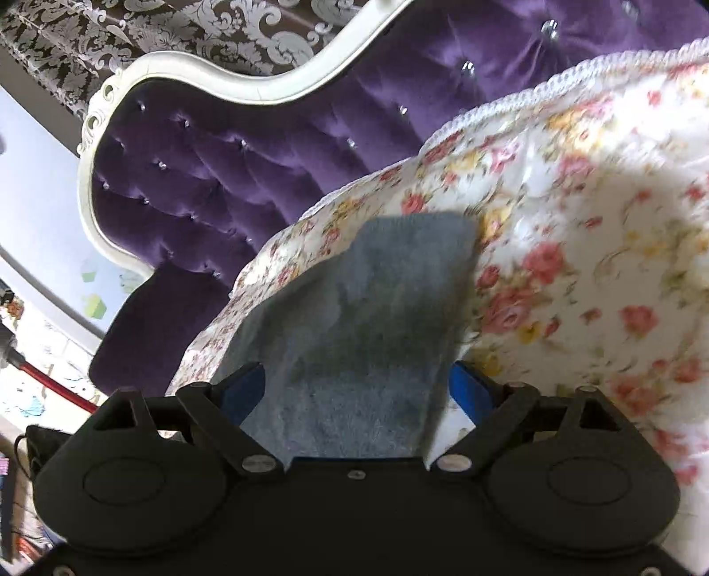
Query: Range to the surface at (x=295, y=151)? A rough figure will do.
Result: 43 cm
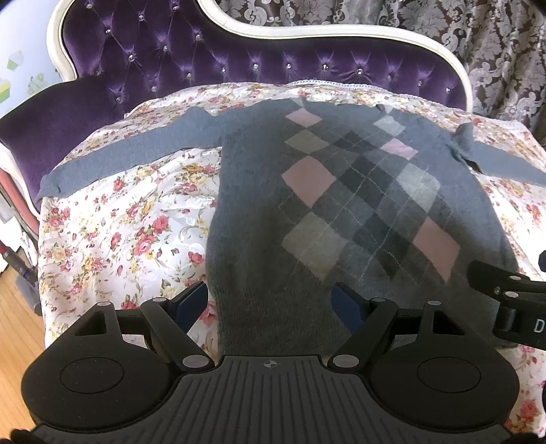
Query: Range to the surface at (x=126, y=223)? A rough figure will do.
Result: 28 cm
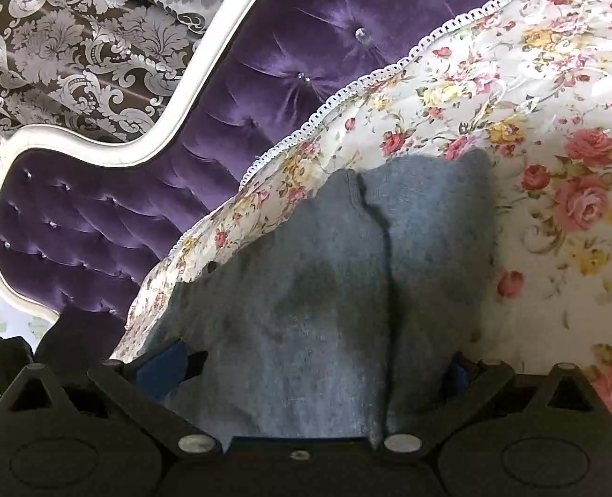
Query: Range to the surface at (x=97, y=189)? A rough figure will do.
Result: 58 cm
